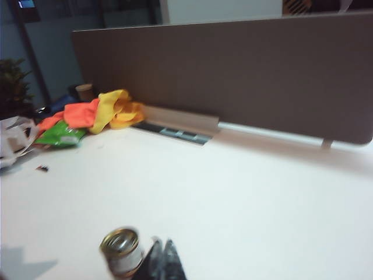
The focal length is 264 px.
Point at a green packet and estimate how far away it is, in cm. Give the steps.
Position in the image: (61, 136)
Edge pixels: (59, 146), (62, 120)
Span in pixels = √((62 − 59)² + (146 − 120)²) = 26 px
Actual span ≈ 9.7 cm
Depth = focal length × actual span / span in pixels = 264 × 9.7 / 26 = 98.5 cm
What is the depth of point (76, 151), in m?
0.893
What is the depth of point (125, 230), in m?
0.393
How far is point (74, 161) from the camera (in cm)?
83.1
